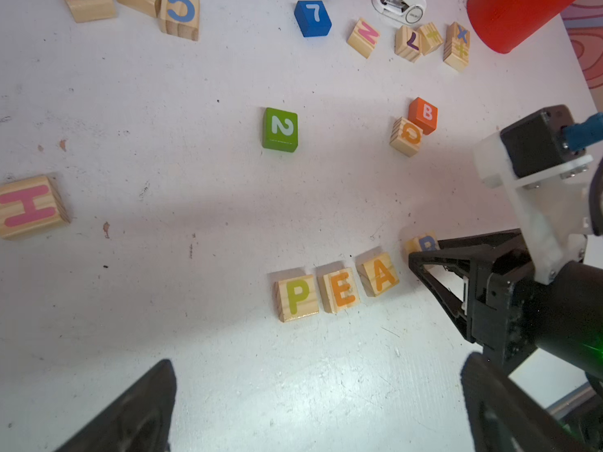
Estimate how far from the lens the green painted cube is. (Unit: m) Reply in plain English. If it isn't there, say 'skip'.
Roughly 0.239 metres from the viewpoint.
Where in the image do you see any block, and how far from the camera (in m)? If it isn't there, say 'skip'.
column 377, row 276, 0.245 metres
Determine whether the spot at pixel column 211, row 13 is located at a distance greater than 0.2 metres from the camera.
yep
